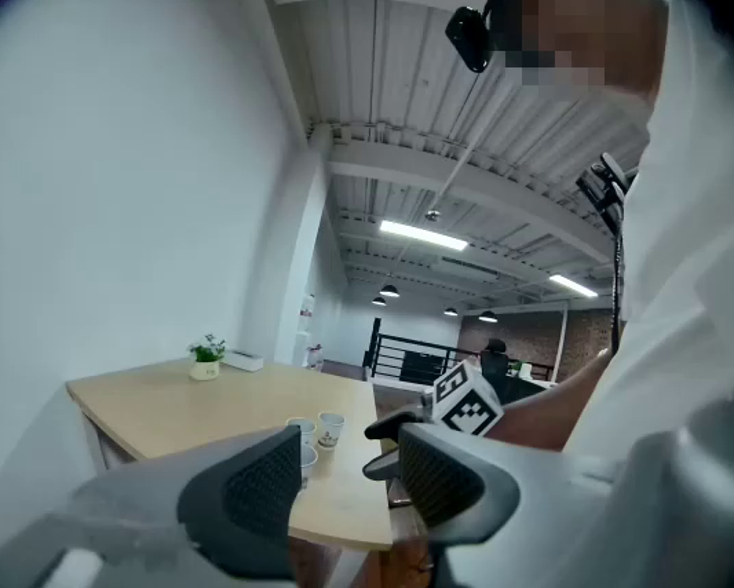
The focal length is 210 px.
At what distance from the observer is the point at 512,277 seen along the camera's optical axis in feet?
15.22

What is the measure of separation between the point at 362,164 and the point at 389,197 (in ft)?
3.73

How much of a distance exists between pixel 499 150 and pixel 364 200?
2041mm

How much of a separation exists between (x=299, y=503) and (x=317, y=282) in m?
3.28

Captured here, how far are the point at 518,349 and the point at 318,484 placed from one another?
5830 millimetres

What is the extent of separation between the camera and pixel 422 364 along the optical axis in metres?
3.95

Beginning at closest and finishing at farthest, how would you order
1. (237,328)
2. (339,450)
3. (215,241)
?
(339,450) → (215,241) → (237,328)

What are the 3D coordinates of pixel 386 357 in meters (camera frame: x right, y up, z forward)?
(0.399, -1.257, 4.021)

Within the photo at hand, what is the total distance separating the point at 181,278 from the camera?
0.76 m

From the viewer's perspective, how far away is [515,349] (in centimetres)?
460.2

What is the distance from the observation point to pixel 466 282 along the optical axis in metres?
5.08

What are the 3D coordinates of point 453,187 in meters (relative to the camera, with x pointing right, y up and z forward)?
(0.945, 1.153, 2.108)

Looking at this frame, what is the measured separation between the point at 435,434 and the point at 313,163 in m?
2.15

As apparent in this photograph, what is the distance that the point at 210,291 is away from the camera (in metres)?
0.98

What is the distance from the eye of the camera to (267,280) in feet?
5.10

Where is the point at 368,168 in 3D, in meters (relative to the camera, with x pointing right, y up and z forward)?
(0.037, 1.343, 2.088)

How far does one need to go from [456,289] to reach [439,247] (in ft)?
5.03

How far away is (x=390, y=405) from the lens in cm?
290.6

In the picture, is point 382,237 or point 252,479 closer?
point 252,479

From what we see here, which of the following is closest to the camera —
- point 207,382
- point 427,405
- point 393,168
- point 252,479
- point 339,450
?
point 252,479

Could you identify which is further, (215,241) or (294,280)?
(294,280)

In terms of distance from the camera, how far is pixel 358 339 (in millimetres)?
4879

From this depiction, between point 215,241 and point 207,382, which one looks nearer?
point 207,382
